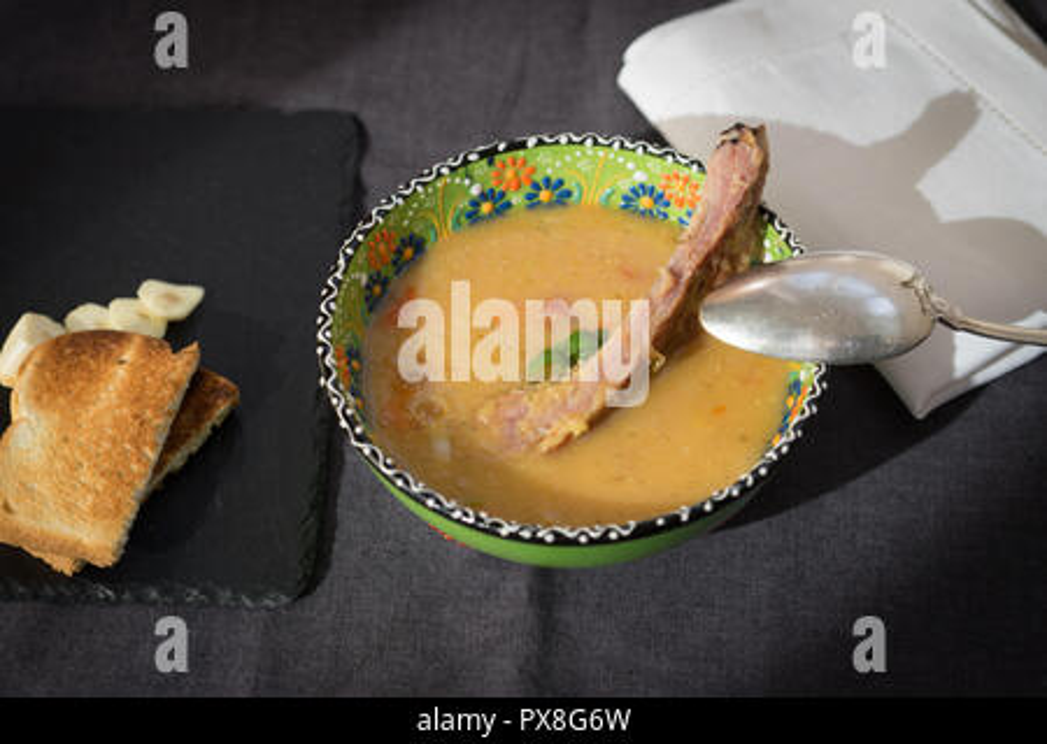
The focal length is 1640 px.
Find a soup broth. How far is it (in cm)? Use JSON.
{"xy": [624, 445], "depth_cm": 52.4}
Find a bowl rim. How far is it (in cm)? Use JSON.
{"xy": [480, 514], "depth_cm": 47.8}
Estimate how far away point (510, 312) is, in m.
0.558
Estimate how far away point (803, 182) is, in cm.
60.5
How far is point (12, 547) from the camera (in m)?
0.541
